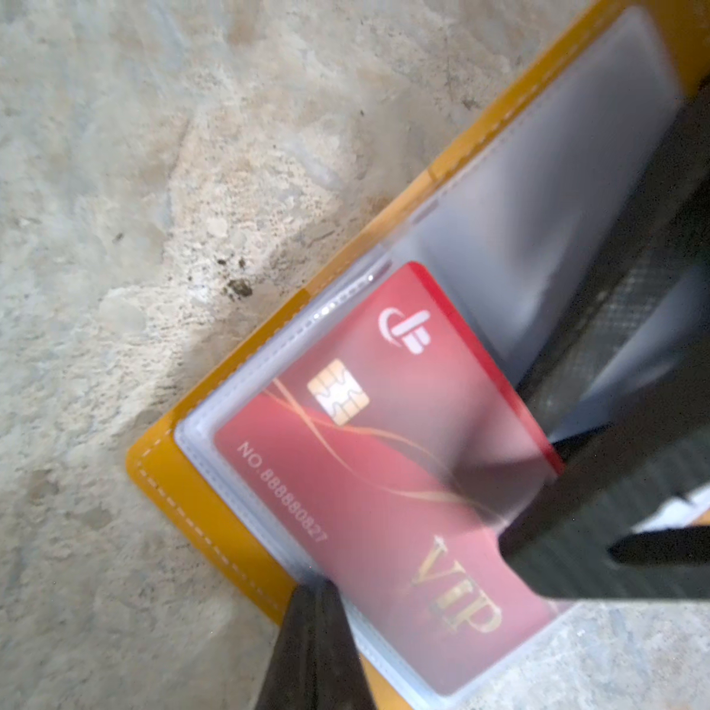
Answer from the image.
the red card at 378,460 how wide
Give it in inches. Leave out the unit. 2.1
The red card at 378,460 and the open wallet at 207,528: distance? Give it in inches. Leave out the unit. 1.6
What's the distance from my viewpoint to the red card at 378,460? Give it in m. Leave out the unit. 0.081
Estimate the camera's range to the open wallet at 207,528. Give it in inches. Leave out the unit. 3.6
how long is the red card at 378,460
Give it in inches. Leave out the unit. 3.1
